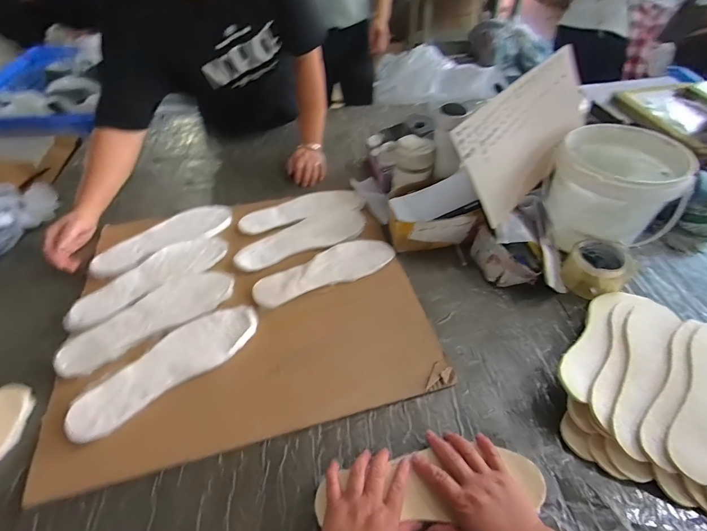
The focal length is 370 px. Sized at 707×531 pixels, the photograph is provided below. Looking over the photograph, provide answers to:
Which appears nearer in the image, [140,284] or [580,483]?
[580,483]

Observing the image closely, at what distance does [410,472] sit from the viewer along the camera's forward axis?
473 millimetres

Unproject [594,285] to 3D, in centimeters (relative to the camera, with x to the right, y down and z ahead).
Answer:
(43.8, 3.6, 67.4)

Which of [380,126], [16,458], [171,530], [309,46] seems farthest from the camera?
[380,126]

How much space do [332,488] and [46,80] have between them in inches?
69.47

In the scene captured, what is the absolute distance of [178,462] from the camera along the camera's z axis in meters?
0.506

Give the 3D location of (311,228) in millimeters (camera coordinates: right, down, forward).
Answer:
(-89, -78, 784)

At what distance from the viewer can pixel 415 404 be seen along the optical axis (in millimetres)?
558

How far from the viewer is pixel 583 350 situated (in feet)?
1.766

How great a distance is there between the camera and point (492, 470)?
0.455 metres

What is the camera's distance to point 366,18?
136.4 cm

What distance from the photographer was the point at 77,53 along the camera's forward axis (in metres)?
1.502

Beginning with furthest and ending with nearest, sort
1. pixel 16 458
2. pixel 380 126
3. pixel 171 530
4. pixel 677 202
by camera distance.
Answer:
pixel 380 126, pixel 677 202, pixel 16 458, pixel 171 530

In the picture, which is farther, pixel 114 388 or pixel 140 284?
pixel 140 284

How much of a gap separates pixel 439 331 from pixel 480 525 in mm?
292

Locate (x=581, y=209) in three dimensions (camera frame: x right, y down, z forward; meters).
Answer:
(0.446, -0.110, 0.723)

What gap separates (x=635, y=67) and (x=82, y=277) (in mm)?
1777

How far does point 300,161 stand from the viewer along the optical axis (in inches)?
37.13

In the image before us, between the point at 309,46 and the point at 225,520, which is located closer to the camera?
the point at 225,520

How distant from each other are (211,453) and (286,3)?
916mm

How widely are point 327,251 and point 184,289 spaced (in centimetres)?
27.6

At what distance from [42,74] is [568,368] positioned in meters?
1.947

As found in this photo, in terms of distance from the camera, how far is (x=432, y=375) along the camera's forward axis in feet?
1.912
